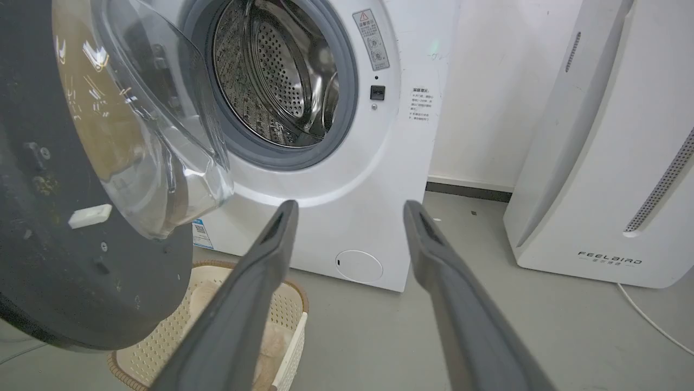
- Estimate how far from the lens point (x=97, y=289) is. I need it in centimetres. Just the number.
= 17.2
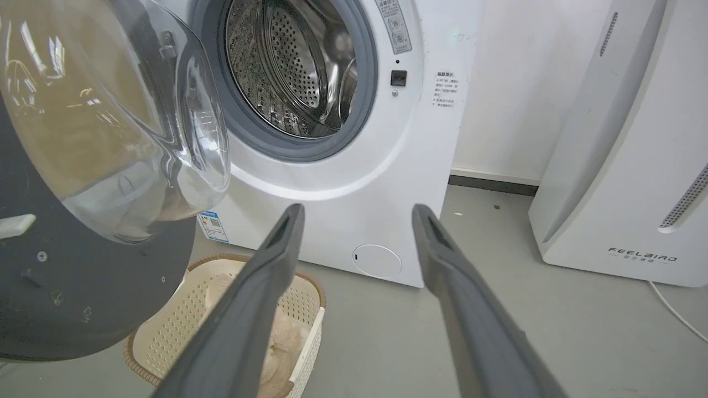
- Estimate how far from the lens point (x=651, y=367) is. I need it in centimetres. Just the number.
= 49.1
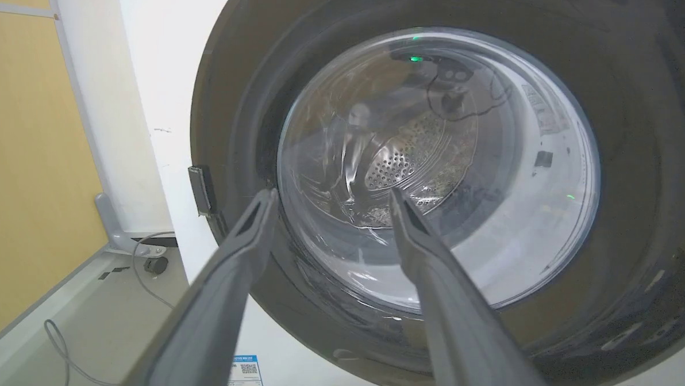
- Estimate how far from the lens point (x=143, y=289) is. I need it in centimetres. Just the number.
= 83.9
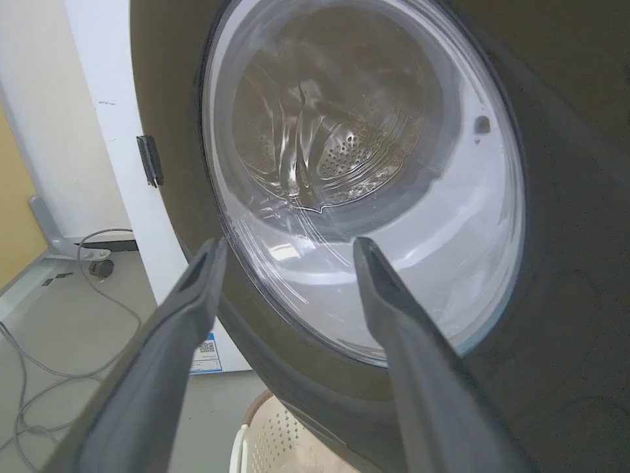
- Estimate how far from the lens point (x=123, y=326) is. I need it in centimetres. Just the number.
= 77.6
